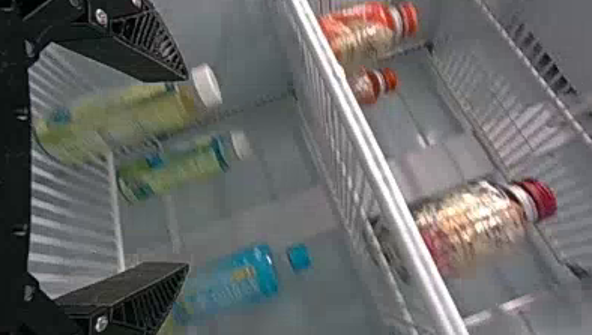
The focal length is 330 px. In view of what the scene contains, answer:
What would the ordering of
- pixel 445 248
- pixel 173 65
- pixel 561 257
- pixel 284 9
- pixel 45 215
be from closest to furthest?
pixel 173 65 → pixel 445 248 → pixel 45 215 → pixel 284 9 → pixel 561 257

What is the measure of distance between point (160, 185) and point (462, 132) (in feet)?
1.69

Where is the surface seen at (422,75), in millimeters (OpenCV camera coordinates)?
(256, -185, 650)

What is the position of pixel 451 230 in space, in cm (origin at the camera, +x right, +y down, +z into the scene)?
(11.5, 4.7, 23.8)

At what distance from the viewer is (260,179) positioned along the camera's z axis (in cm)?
60.1

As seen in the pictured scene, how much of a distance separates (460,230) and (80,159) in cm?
36.6

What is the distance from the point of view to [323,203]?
0.56m

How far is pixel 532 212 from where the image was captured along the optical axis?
0.825 feet

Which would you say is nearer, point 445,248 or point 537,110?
point 445,248

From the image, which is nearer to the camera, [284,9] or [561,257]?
[284,9]

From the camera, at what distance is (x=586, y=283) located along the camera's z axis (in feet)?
1.47

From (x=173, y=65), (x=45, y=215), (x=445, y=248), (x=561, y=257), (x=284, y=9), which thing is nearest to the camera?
(x=173, y=65)

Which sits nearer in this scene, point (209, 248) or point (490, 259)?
point (490, 259)

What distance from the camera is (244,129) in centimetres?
63.4

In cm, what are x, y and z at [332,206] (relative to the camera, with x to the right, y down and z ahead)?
(6.3, 6.7, 55.6)

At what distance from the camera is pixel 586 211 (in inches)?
16.58

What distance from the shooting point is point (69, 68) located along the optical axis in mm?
424

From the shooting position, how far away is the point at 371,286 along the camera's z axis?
0.50 metres

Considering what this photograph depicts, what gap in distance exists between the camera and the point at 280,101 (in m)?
0.64

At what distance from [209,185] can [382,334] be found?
382 millimetres

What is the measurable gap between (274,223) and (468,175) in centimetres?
34.2

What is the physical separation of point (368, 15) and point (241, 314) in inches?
18.12

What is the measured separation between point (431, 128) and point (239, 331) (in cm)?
48.5
